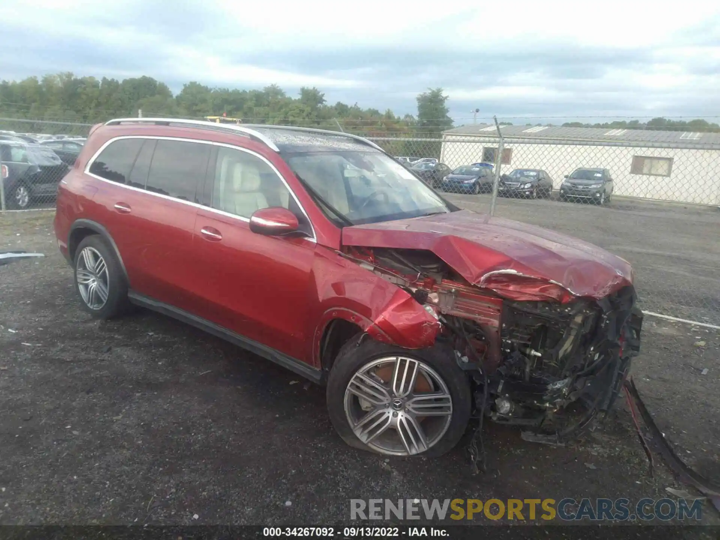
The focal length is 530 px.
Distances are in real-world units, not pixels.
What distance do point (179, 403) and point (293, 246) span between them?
4.53 feet

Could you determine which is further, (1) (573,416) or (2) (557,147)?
(2) (557,147)

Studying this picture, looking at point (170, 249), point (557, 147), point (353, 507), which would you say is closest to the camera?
point (353, 507)

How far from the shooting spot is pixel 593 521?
2.75 metres

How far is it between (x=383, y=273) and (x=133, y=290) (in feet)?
8.72

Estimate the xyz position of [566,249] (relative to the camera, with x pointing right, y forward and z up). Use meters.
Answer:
(1.29, 3.29, 0.13)

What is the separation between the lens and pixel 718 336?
210 inches

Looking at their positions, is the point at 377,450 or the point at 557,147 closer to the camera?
the point at 377,450

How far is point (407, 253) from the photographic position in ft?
10.5

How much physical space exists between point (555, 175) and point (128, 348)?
27937mm

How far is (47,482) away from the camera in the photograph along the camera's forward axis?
2785 millimetres

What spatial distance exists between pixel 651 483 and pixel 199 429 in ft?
8.99

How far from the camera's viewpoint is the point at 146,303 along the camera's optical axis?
4.54m

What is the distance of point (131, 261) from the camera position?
449 cm

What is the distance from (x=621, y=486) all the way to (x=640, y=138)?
88.4 feet

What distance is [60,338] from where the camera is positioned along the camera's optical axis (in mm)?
4617

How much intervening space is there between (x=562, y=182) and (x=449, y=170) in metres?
4.42

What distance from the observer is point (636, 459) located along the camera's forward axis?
3281 millimetres

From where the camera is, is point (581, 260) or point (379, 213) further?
point (379, 213)

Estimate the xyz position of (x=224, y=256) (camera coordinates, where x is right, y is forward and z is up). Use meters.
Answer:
(-0.96, 3.72, 0.10)

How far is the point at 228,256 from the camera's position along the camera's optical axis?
370 cm

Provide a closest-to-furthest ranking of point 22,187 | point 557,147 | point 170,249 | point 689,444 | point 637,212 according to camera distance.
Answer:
point 689,444
point 170,249
point 22,187
point 637,212
point 557,147

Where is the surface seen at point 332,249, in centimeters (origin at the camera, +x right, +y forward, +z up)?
(-17, 325, 12)
